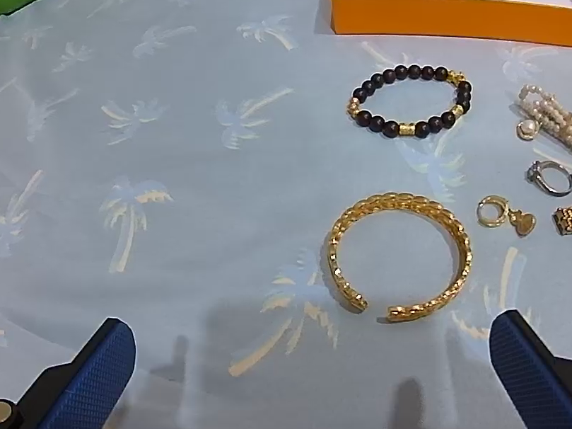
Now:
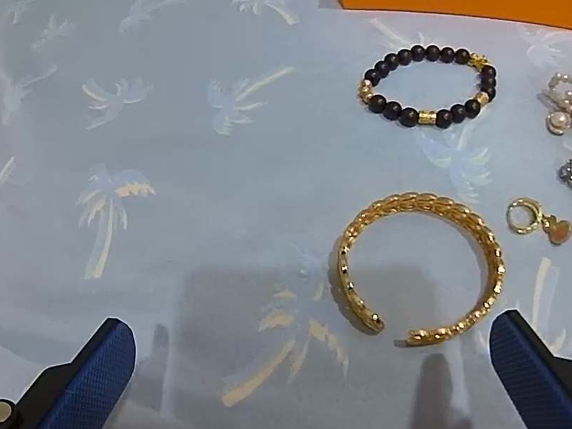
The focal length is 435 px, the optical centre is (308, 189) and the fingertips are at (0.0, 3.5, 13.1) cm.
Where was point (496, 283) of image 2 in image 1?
[465, 268]
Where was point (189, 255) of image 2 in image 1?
[201, 253]
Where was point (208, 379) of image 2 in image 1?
[217, 354]
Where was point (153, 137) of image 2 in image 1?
[168, 152]
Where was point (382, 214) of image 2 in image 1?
[367, 212]
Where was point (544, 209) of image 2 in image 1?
[511, 205]
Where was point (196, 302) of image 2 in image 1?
[207, 291]
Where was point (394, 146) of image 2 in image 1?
[378, 155]
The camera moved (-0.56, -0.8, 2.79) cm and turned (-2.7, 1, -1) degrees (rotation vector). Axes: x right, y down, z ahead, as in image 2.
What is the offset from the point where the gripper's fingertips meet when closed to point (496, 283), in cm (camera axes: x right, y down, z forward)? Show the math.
Same point in image 1: (465, 268)
Lens distortion: too large to triangulate
Estimated depth ≈ 13.9 cm
Right of the camera ≈ 6.6 cm
Down from the camera ≈ 3.3 cm
From the fingertips = (right, down, depth) - fingertips = (6.6, 3.3, 13.9) - (0.0, 3.5, 13.1) = (6.6, -0.2, 0.8) cm
Would the fingertips close on that exact spot? no
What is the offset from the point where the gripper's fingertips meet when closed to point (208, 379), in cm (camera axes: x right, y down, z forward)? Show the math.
Same point in image 1: (217, 354)
Lens distortion: too large to triangulate
Estimated depth ≈ 13.7 cm
Right of the camera ≈ -3.4 cm
Down from the camera ≈ 6.5 cm
From the fingertips = (right, down, depth) - fingertips = (-3.4, 6.5, 13.7) - (0.0, 3.5, 13.1) = (-3.4, 3.0, 0.6) cm
Would the fingertips close on that exact spot? no
